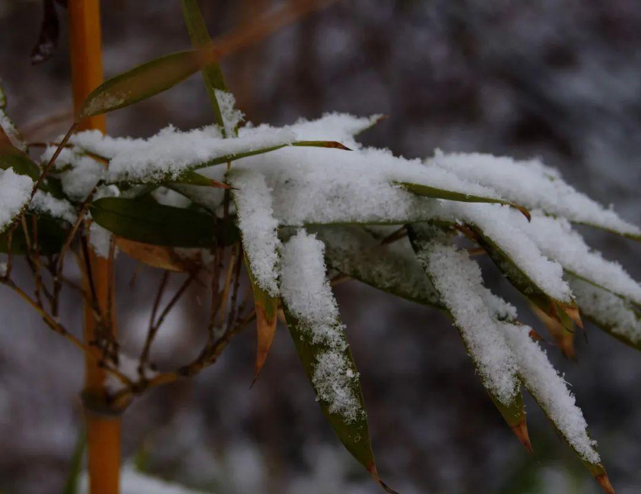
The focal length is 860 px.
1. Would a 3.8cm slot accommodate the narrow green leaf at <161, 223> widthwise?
Yes
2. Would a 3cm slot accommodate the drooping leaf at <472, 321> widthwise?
Yes
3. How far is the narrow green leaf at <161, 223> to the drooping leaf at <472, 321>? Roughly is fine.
13cm
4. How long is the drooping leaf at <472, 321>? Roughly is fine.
10cm
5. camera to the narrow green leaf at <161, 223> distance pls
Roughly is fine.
36cm
